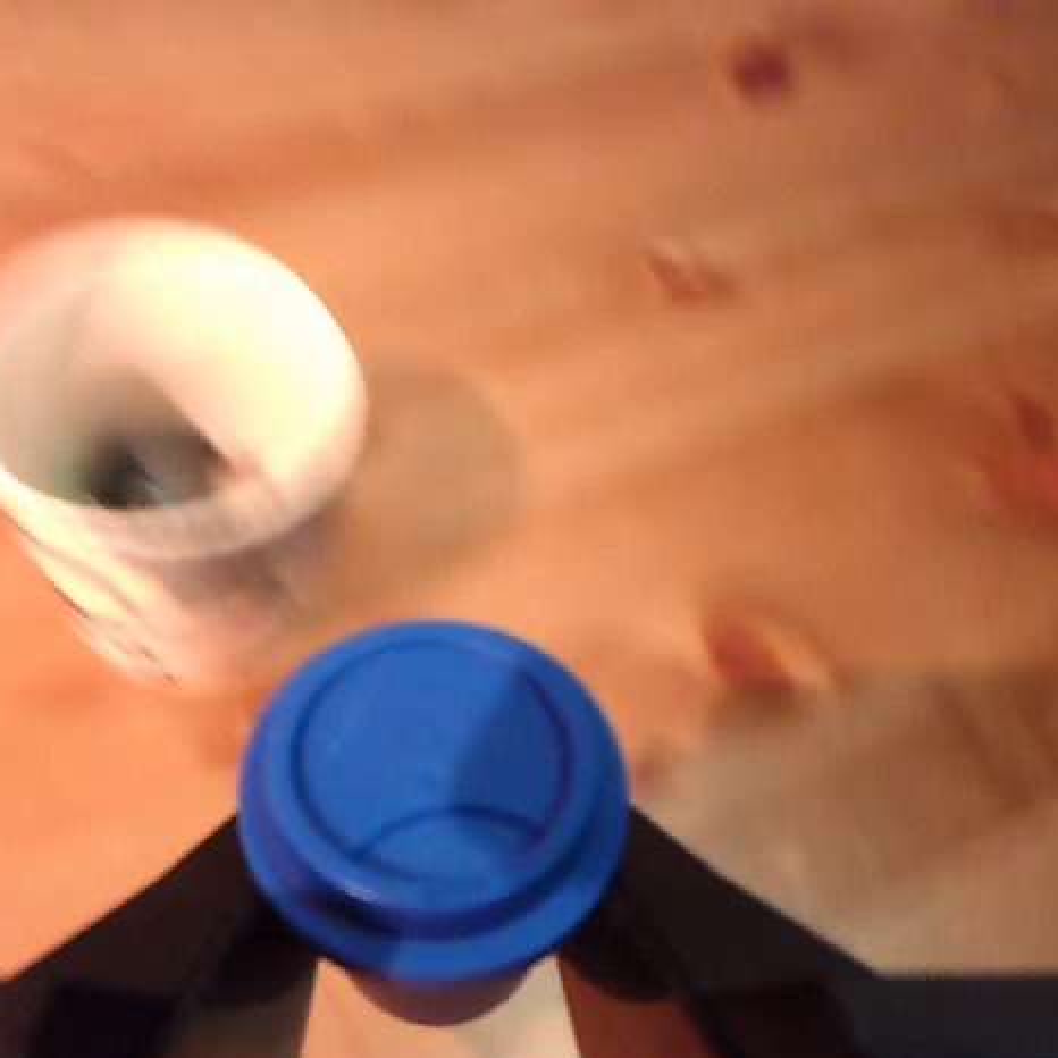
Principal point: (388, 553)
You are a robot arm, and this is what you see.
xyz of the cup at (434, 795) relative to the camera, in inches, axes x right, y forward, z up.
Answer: (0.2, 3.6, -0.8)
